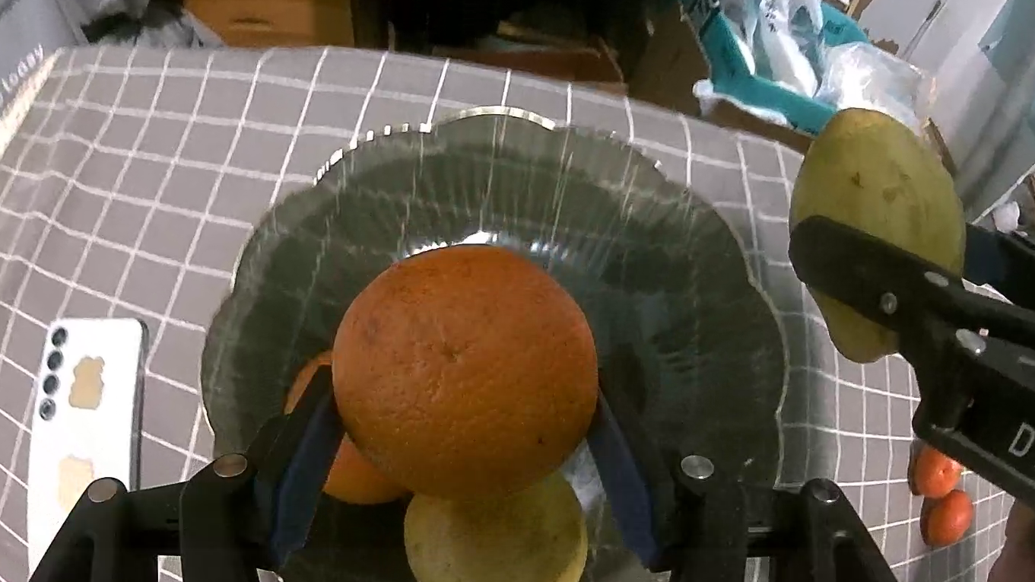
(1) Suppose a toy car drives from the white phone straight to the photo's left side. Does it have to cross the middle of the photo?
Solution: no
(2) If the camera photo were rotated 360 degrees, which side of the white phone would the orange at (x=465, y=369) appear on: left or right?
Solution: right
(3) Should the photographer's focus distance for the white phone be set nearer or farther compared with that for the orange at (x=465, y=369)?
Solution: farther
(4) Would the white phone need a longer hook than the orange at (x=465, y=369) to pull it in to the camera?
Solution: yes
